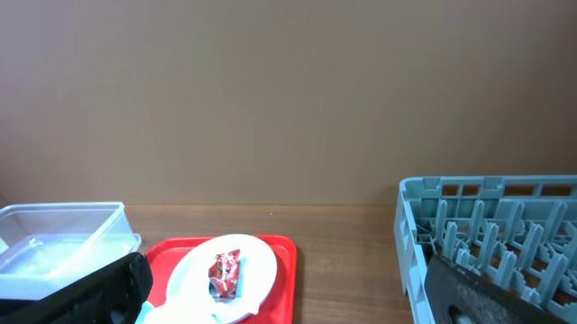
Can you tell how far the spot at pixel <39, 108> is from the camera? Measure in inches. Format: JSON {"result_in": 25}
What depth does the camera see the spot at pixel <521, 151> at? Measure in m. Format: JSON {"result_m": 0.50}
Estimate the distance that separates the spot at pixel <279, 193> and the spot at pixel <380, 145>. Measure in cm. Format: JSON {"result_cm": 24}
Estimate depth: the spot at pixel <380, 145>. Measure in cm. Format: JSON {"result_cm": 55}
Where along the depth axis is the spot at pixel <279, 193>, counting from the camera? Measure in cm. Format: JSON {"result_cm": 65}
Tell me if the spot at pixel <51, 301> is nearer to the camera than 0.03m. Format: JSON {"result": false}
